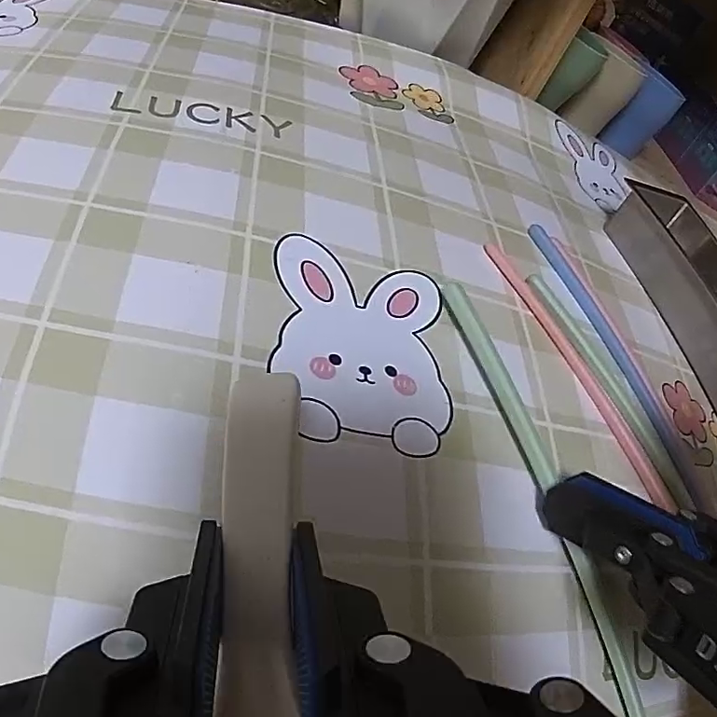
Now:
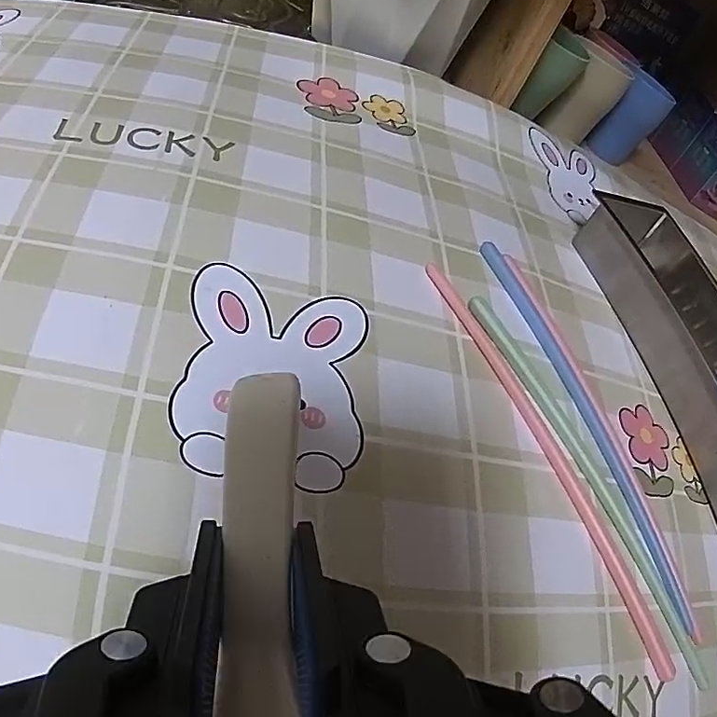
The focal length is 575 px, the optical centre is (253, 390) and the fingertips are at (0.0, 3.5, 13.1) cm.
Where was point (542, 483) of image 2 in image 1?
[608, 450]
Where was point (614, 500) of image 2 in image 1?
[668, 467]
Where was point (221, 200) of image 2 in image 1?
[288, 175]
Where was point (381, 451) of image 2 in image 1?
[469, 418]
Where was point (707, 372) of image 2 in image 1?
out of view
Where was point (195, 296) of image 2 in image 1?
[278, 265]
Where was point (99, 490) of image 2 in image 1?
[205, 458]
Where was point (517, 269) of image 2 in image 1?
[563, 251]
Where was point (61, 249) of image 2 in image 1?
[135, 215]
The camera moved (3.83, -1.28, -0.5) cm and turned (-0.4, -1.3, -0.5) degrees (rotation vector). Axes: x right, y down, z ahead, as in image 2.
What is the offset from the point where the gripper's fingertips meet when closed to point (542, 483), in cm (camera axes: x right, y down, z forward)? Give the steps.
Same point in image 1: (608, 450)
Lens distortion: too large to triangulate
Depth ~ 21.9 cm
Right of the camera ~ 12.2 cm
Down from the camera ~ 3.9 cm
From the fingertips = (right, down, depth) - fingertips = (12.2, 3.9, 21.9) - (0.0, 3.5, 13.1) = (12.2, 0.4, 8.8) cm
If I closed now, would that point be between the fingertips? no
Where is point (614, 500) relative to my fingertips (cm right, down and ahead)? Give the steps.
Same point in image 1: (668, 467)
Lens distortion: too large to triangulate
Depth ~ 22.5 cm
Right of the camera ~ 16.8 cm
Down from the camera ~ 5.1 cm
From the fingertips = (right, down, depth) - fingertips = (16.8, 5.1, 22.5) - (0.0, 3.5, 13.1) = (16.8, 1.6, 9.4) cm
If I closed now, would that point be between the fingertips? no
